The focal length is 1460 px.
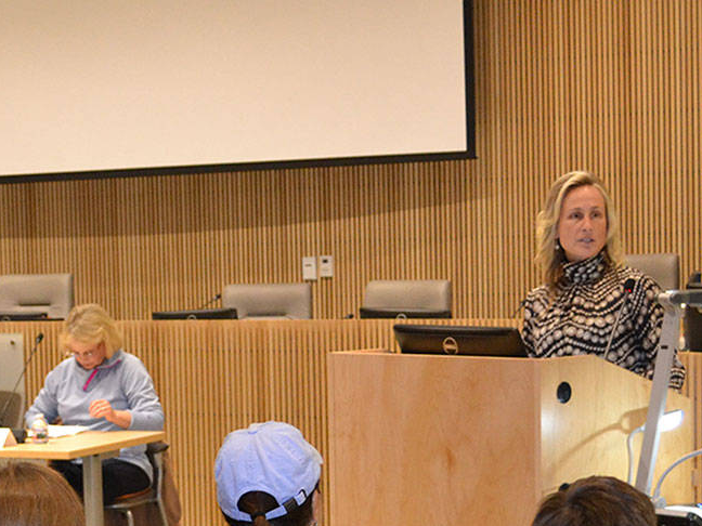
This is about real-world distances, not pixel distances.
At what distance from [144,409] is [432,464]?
2.81 metres

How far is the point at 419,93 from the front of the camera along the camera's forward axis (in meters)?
8.18

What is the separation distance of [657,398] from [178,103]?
18.9ft

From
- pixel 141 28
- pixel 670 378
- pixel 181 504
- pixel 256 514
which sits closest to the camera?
pixel 256 514

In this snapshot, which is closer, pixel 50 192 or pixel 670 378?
pixel 670 378

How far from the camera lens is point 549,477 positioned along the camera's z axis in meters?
3.51

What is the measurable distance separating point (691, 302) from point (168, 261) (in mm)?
6284

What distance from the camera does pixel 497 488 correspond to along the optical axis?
3.59 m

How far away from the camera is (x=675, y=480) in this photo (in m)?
3.82

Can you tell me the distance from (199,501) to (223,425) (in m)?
0.47

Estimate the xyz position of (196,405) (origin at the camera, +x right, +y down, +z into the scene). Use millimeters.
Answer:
(-795, 732, 7494)

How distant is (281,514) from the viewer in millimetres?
2338

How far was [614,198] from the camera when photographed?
27.1 feet

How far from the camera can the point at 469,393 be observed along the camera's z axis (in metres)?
3.64

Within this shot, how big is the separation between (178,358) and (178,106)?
6.30 feet

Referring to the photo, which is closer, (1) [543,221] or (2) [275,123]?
(1) [543,221]

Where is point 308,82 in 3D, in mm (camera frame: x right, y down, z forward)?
(-249, -1050, 8437)

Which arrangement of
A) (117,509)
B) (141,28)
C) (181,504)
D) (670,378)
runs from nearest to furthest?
(670,378) < (117,509) < (181,504) < (141,28)

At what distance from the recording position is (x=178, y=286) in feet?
30.3

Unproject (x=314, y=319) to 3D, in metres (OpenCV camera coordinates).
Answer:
(-0.20, 0.31, 7.89)

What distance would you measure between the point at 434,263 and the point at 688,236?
1.48 meters

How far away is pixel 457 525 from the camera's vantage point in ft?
12.1
